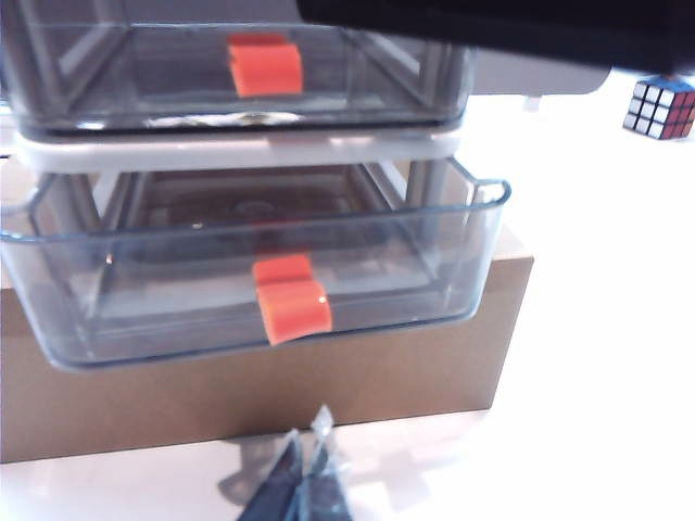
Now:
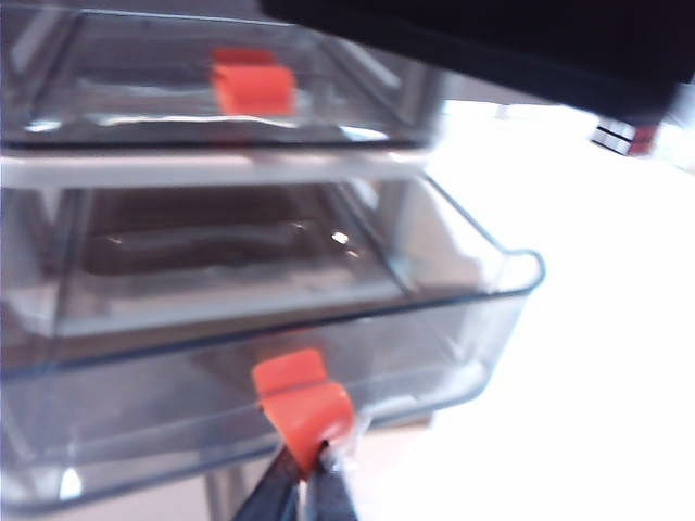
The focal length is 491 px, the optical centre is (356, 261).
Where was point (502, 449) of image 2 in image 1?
[568, 431]
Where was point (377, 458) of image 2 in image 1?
[441, 438]
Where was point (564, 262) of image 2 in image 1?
[622, 248]
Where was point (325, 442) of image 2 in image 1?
moved
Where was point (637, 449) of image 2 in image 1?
out of view
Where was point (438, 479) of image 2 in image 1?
[504, 458]
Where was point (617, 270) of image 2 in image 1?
[679, 255]
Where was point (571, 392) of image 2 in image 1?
[637, 375]
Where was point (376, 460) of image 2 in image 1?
[440, 440]
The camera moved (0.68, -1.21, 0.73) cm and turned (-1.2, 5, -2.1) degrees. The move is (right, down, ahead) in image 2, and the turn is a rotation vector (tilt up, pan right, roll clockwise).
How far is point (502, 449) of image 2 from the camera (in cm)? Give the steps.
Same point in image 1: (568, 431)
Lens distortion: small
Without the rotation = (568, 431) rotated by (1.2, -5, 2.1) degrees = (512, 421)
Disparity in y = 421 - 449 = -28 px
Pixels from centre = 421 - 261 = 160 px
Depth = (focal length * move down - pixels from centre * move ahead) / disparity = (491 * (-1.21) - 160 * 0.73) / (-28) = (-594.11 - 116.8) / (-28) = -710.91 / (-28) = 25.4 cm
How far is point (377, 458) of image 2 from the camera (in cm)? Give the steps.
Same point in image 1: (441, 438)
Lens distortion: small
Without the rotation = (441, 438) rotated by (1.2, -5, 2.1) degrees = (391, 427)
Disparity in y = 427 - 458 = -31 px
Pixels from centre = 427 - 261 = 166 px
Depth = (focal length * move down - pixels from centre * move ahead) / disparity = (491 * (-1.21) - 166 * 0.73) / (-31) = (-594.11 - 121.18) / (-31) = -715.29 / (-31) = 23.1 cm
